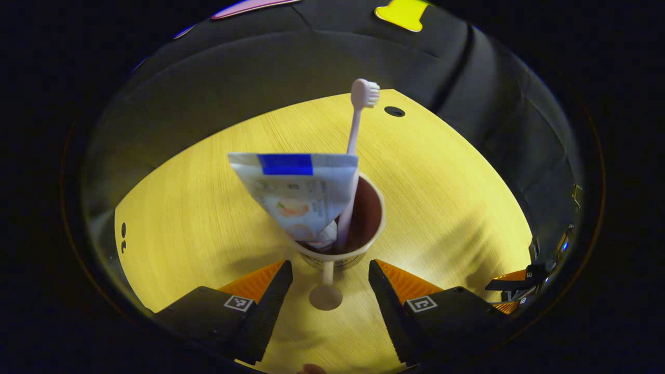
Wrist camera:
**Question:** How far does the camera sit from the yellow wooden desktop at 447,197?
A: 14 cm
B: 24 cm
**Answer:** B

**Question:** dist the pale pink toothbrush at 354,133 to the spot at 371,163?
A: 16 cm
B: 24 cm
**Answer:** A

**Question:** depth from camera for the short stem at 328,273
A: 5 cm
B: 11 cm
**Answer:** B

